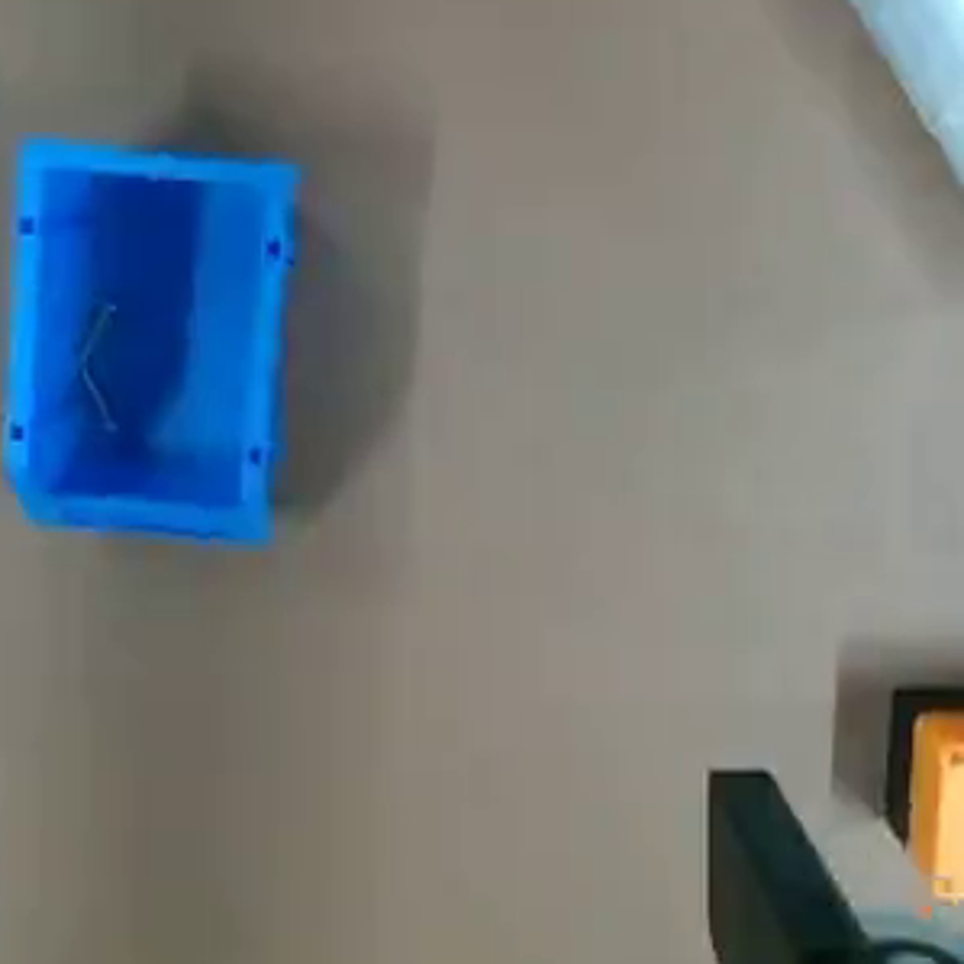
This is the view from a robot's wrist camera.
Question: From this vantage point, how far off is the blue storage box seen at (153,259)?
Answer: The estimated depth of the blue storage box seen at (153,259) from the camera is 59.6 cm.

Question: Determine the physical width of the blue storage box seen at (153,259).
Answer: To fit around the blue storage box seen at (153,259), the fingers should spread 11.2 cm.

